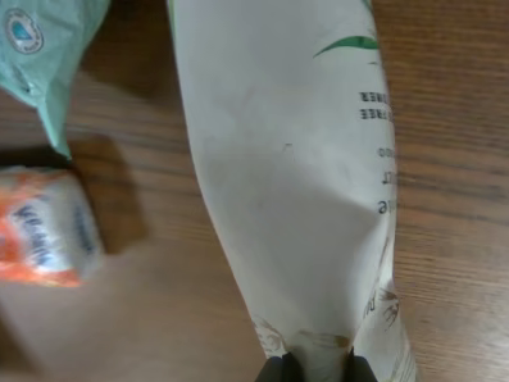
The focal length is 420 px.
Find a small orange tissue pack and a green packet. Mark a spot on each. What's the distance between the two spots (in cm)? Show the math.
Small orange tissue pack: at (12, 215), depth: about 18.4 cm
Green packet: at (26, 37), depth: about 14.8 cm
Difference across the image: about 7.0 cm
Depth difference = 18.4 - 14.8 = 3.6 cm
Total distance = sqrt(difference across the image^2 + depth difference^2) = sqrt(7.0^2 + 3.6^2) = 7.9 cm
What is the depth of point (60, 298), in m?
0.244
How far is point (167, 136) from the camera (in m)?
0.182
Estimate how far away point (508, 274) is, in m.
0.179
